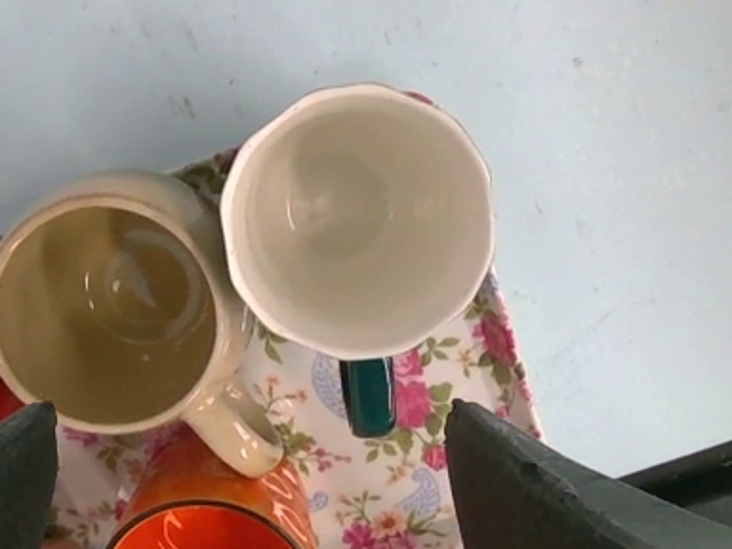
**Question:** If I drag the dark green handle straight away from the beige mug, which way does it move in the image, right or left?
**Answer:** Right

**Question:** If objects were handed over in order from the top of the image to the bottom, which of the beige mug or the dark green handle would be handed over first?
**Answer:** The beige mug

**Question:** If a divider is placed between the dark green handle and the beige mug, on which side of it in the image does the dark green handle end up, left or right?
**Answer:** Right

